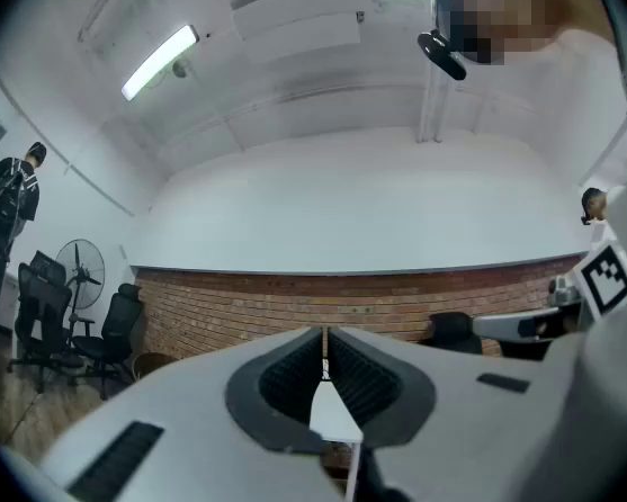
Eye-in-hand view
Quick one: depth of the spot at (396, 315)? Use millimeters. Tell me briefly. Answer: Measured from the camera, the spot at (396, 315) is 974 millimeters away.
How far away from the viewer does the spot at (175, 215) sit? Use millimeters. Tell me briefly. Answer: Relative to the camera, the spot at (175, 215) sits at a depth of 1813 millimeters.
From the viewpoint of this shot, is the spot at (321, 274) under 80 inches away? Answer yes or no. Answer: yes
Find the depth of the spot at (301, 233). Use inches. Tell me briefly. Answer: The camera sees the spot at (301, 233) at a depth of 48.4 inches.
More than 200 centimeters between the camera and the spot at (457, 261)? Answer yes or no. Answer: no
